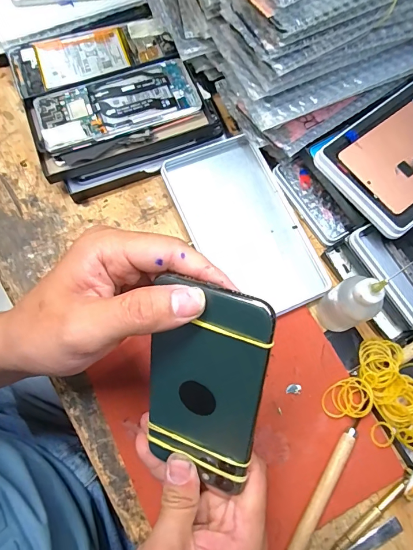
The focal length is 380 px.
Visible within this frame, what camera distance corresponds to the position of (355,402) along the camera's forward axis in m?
0.326

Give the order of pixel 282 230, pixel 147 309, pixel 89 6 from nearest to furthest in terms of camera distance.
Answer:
pixel 147 309 < pixel 282 230 < pixel 89 6

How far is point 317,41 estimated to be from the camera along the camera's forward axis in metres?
0.300

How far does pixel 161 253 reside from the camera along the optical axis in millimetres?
203

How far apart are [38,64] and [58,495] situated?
17.55 inches

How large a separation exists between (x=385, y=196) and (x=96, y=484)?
16.24 inches

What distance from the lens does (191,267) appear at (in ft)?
0.664

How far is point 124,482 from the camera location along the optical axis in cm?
31.3

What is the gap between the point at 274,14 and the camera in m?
0.280

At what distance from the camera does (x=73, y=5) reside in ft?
1.417

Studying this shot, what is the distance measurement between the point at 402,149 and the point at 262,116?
12.4cm

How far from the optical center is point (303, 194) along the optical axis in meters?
0.379

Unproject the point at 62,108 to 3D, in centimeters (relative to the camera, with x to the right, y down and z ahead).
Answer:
(-14.6, -16.8, 38.5)

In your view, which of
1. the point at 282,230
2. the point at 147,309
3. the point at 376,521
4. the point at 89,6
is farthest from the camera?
the point at 89,6

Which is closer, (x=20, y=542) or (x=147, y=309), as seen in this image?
(x=147, y=309)

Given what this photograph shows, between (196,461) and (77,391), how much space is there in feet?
0.455

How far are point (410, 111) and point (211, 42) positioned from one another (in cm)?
20.1

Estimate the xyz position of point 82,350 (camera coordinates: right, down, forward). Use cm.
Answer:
(-6.2, 3.8, 18.9)

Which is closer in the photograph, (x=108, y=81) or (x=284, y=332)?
(x=284, y=332)

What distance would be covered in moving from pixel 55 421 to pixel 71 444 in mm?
33

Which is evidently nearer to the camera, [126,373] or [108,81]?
[126,373]

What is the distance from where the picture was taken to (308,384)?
336 mm

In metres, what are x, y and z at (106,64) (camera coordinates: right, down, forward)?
(-0.107, -0.226, 0.410)
